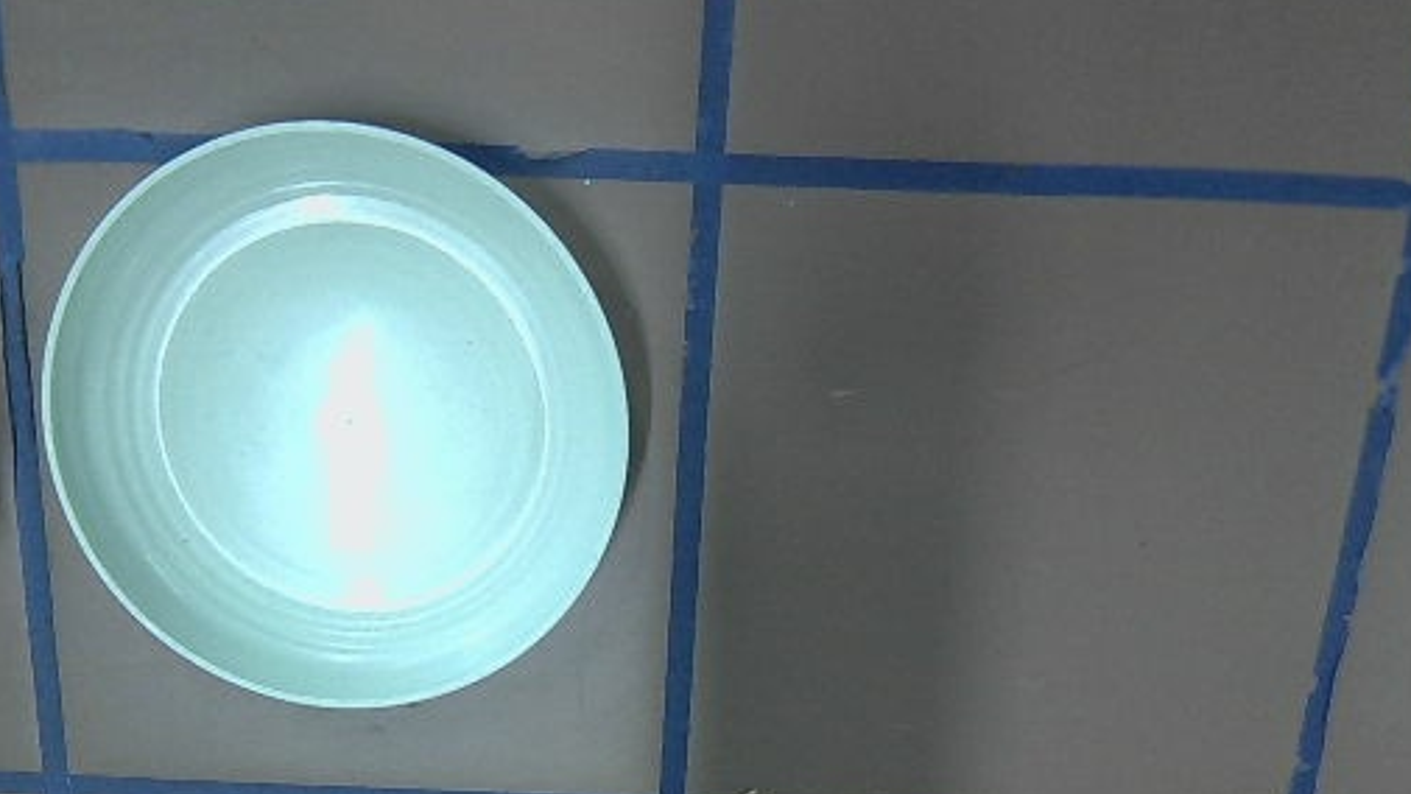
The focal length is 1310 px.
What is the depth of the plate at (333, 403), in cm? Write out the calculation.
True size ≈ 19.6 cm
Opposite edges: (335, 124), (335, 705)
Apparent size = 705 - 124 = 581 px
Distance = focal length · true size / apparent size = 1310 · 19.6 / 581 = 44.2 cm
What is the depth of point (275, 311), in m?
0.443
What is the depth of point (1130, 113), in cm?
42.5
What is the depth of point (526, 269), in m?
0.429
